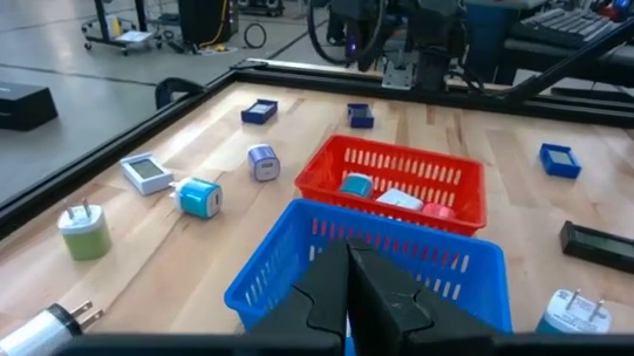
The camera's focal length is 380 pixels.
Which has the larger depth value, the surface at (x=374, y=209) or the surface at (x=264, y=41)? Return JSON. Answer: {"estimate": "surface at (x=264, y=41)"}
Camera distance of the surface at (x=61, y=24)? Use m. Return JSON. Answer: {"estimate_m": 4.81}
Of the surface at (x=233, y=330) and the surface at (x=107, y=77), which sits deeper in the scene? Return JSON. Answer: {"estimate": "surface at (x=107, y=77)"}
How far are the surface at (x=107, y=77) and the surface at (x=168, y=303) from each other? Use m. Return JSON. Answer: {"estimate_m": 3.57}
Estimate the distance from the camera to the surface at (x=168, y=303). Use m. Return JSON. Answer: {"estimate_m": 0.27}
